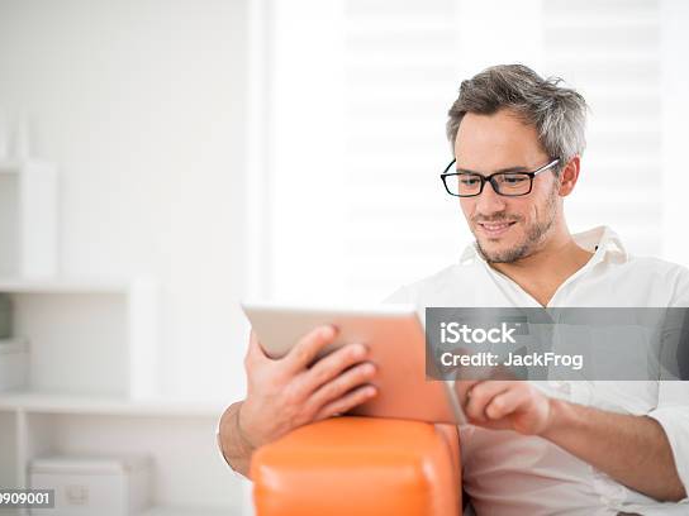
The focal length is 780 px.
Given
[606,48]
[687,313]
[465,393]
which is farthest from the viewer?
[606,48]

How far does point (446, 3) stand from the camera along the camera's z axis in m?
2.47

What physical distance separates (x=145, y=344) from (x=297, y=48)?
1.08 meters

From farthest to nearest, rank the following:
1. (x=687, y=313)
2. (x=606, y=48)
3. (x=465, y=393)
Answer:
(x=606, y=48)
(x=687, y=313)
(x=465, y=393)

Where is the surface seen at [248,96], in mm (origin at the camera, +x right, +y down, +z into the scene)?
(-306, -516, 2505)

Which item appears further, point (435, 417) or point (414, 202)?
point (414, 202)

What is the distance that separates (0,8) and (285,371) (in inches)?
89.9

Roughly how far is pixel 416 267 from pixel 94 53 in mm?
1331

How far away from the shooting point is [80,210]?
2689mm

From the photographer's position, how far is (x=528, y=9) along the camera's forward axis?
242 cm

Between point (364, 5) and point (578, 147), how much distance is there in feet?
3.68

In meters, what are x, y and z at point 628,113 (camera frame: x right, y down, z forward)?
(0.87, -0.44, 2.37)

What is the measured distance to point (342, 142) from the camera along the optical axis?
2.51m

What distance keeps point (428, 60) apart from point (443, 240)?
0.58 metres

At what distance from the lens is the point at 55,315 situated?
2696mm

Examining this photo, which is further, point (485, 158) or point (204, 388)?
point (204, 388)

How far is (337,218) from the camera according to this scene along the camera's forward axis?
250 cm

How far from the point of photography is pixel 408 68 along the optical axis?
8.15 feet

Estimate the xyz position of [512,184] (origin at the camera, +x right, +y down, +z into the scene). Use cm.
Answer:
(34, -15, 158)

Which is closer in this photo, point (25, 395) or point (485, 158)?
point (485, 158)

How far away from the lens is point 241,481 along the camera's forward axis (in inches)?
99.7

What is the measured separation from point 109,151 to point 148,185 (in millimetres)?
184

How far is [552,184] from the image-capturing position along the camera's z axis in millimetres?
1629
